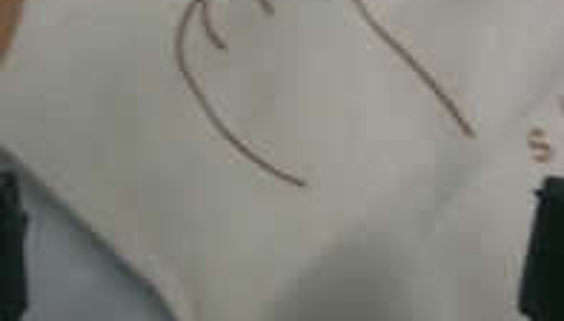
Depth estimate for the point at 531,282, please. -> 9.7 centimeters
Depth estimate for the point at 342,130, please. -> 14.2 centimeters
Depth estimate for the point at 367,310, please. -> 12.7 centimeters
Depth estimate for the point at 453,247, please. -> 13.6 centimeters
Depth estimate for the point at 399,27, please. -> 15.8 centimeters
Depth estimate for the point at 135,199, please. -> 12.6 centimeters
